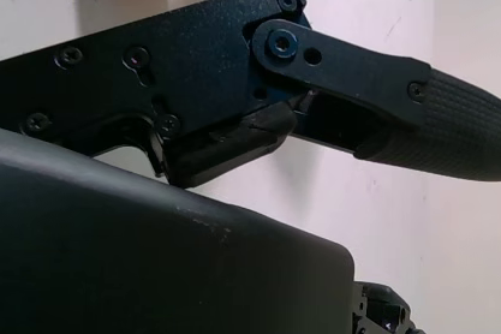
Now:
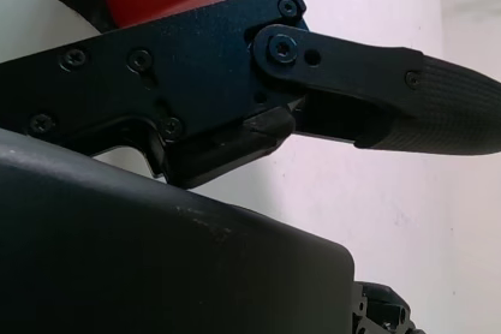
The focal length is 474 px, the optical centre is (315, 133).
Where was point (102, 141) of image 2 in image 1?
on the gripper
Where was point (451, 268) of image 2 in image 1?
[421, 235]
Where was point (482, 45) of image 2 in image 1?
[474, 20]
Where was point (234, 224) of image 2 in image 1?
on the gripper
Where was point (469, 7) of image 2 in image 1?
out of view
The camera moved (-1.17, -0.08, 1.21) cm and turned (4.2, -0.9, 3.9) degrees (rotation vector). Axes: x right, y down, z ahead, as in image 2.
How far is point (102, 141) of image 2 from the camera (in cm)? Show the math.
Match in image 1: it moves with the camera, so can't triangulate
Estimated depth: about 8.1 cm
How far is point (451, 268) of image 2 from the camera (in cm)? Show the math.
Match in image 1: (421, 235)
Lens distortion: small
With the camera's turn undone = (421, 235) rotated by (-4.2, 0.9, -3.9) degrees = (439, 265)
Disparity in x = 439 - 451 = -12 px
Pixels from centre = 439 - 315 = 124 px
Depth = (focal length * move right - pixels from centre * move ahead) / disparity = (474 * (-1.17) - 124 * 1.21) / (-12) = (-554.58 - 150.04) / (-12) = -704.62 / (-12) = 58.7 cm
